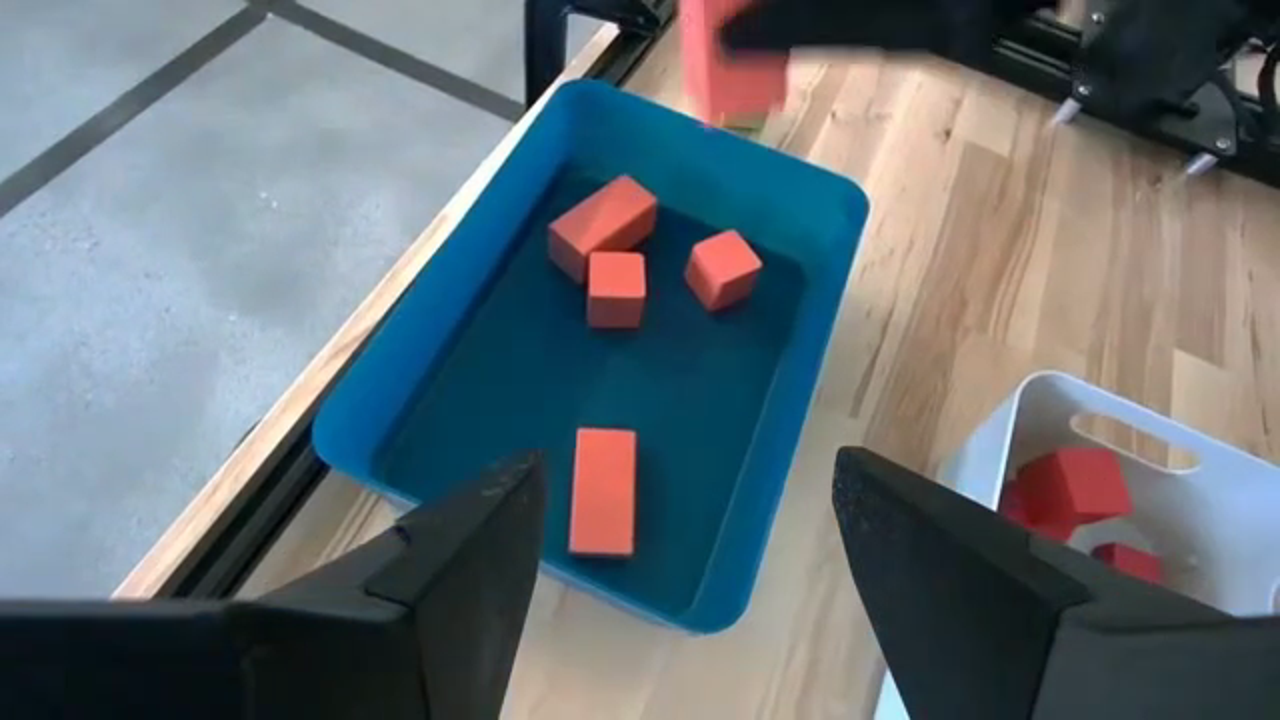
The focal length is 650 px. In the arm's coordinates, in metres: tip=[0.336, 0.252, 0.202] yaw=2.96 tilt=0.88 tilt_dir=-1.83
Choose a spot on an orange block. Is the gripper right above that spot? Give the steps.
Orange block: at (603, 513)
Where the gripper would land: (625, 642)
Error right in the picture ≈ -0.012 m
Error up in the picture ≈ 0.053 m
Picture right, in the arm's axes = (cos(yaw), sin(yaw)) = (cos(2.96), sin(2.96)) = (-0.984, 0.181)
Picture up, in the arm's axes = (-sin(yaw), cos(yaw)) = (-0.181, -0.984)
Move = error right · picture right + error up · picture up = -0.012 · (-0.984, 0.181) + 0.053 · (-0.181, -0.984) = (0.002, -0.054) m
New position = tip + move = (0.336, 0.252) + (0.002, -0.054) = (0.338, 0.198) m
Distance to move = √(0.002² + (-0.054)²) = 0.054 m
Lined up (within 0.02 m)? 0.054 ≥ 0.02, so no
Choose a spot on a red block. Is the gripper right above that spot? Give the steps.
Red block: at (1073, 491)
Where the gripper would land: (625, 642)
Error right in the picture ≈ 0.195 m
Error up in the picture ≈ 0.057 m
Picture right, in the arm's axes = (cos(yaw), sin(yaw)) = (cos(2.96), sin(2.96)) = (-0.984, 0.181)
Picture up, in the arm's axes = (-sin(yaw), cos(yaw)) = (-0.181, -0.984)
Move = error right · picture right + error up · picture up = 0.195 · (-0.984, 0.181) + 0.057 · (-0.181, -0.984) = (-0.202, -0.021) m
New position = tip + move = (0.336, 0.252) + (-0.202, -0.021) = (0.134, 0.231) m
Distance to move = √((-0.202)² + (-0.021)²) = 0.203 m
Lined up (within 0.02 m)? 0.203 ≥ 0.02, so no
